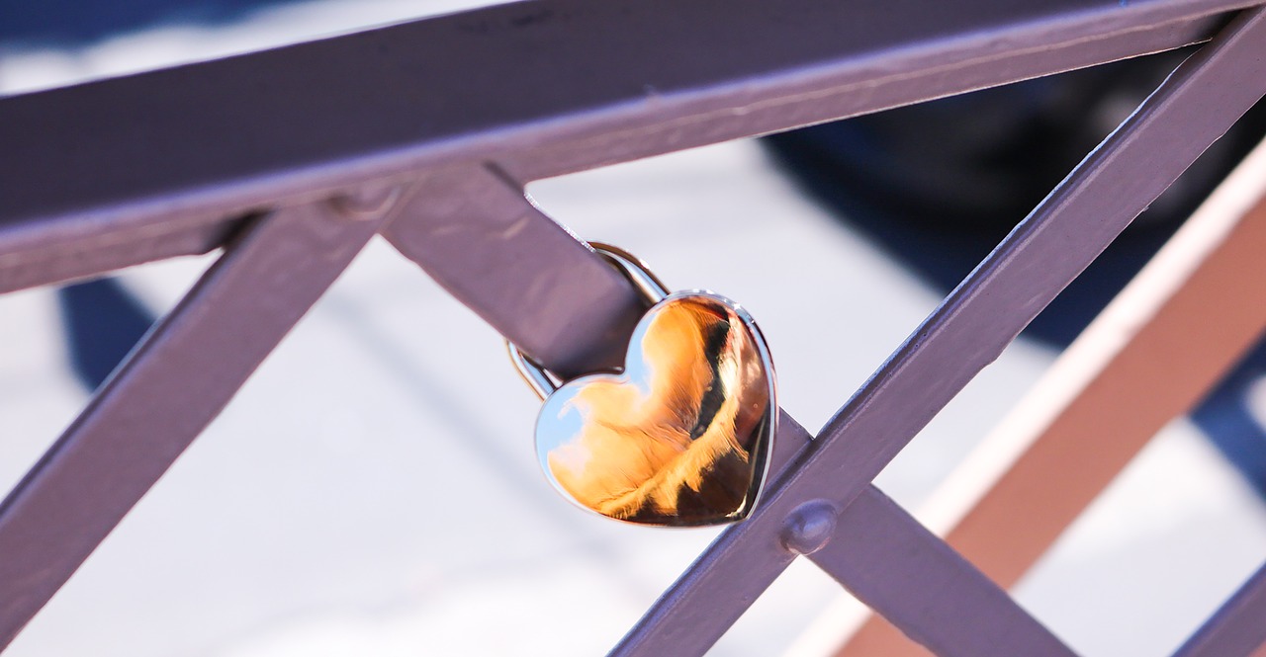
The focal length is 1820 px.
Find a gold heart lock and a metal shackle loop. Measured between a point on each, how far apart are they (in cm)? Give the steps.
Gold heart lock: pixel (665, 413), depth ≈ 36.3 cm
Metal shackle loop: pixel (624, 268), depth ≈ 36.3 cm
Difference across the image ≈ 3.0 cm
Depth difference = 36.3 - 36.3 = 0.0 cm
Total distance = sqrt(difference across the image^2 + depth difference^2) = sqrt(3.0^2 + 0.0^2) = 3.0 cm
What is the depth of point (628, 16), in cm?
33.3
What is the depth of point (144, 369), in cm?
33.3
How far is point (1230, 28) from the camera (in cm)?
39.2
